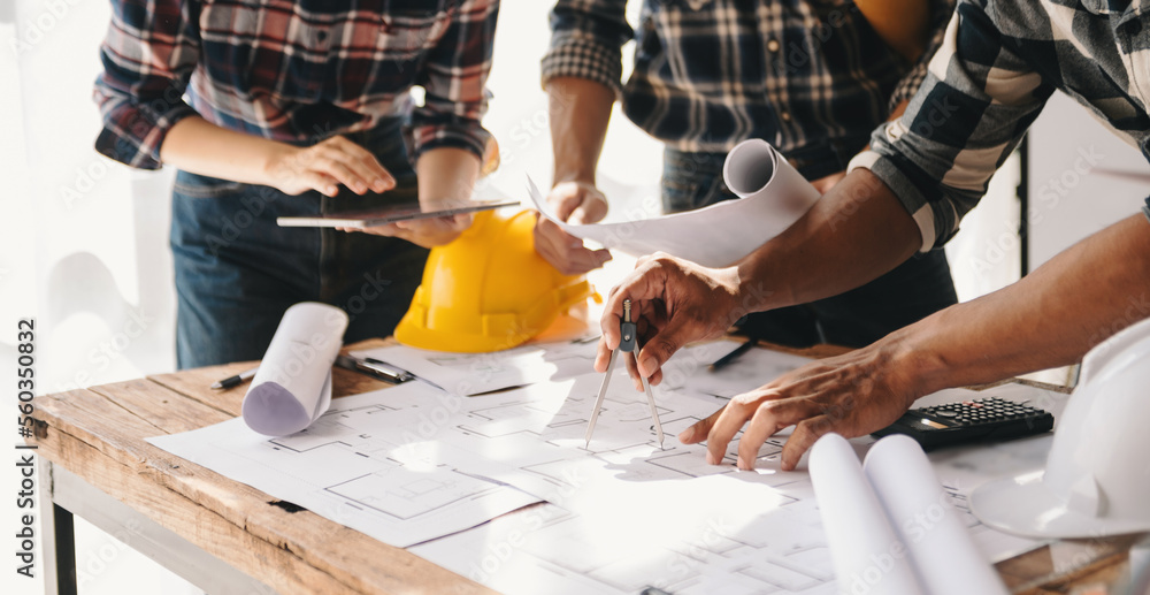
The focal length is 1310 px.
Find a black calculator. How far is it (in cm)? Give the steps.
Pixel: (970, 422)
Edges: (871, 434), (1052, 418)
Apparent size = sqrt((1052 - 871)^2 + (434 - 418)^2) = 182 px
Actual size ≈ 15.6 cm
Depth = focal length * actual size / apparent size = 1310 * 15.6 / 182 = 112.3 cm
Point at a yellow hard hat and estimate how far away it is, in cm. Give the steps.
Pixel: (488, 289)
Edges: (396, 330), (584, 277)
Apparent size = sqrt((584 - 396)^2 + (330 - 277)^2) = 195 px
Actual size ≈ 22.4 cm
Depth = focal length * actual size / apparent size = 1310 * 22.4 / 195 = 150.5 cm
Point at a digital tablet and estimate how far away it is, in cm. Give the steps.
Pixel: (391, 214)
Edges: (278, 223), (518, 203)
Apparent size = sqrt((518 - 278)^2 + (223 - 203)^2) = 241 px
Actual size ≈ 25.0 cm
Depth = focal length * actual size / apparent size = 1310 * 25.0 / 241 = 135.9 cm
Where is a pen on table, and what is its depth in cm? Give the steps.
Pixel: (375, 368)
Edges: (336, 358), (413, 379)
Apparent size = sqrt((413 - 336)^2 + (379 - 358)^2) = 80 px
Actual size ≈ 8.4 cm
Depth = focal length * actual size / apparent size = 1310 * 8.4 / 80 = 137.6 cm
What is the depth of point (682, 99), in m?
1.67
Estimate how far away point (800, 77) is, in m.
1.60
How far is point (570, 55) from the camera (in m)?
1.74
